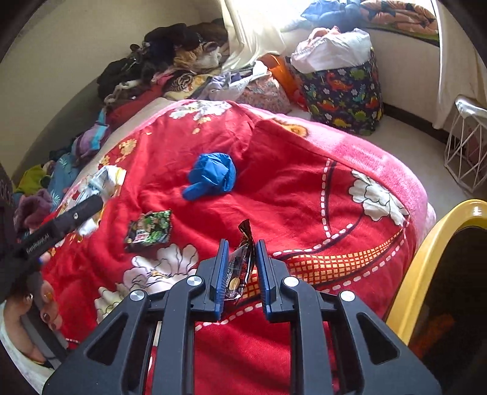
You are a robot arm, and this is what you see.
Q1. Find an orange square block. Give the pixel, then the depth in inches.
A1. The camera can't see the orange square block from here.

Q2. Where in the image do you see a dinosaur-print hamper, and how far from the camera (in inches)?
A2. (344, 85), 28.1 inches

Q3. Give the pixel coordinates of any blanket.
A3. (289, 188)

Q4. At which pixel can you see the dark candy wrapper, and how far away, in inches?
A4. (242, 261), 4.6 inches

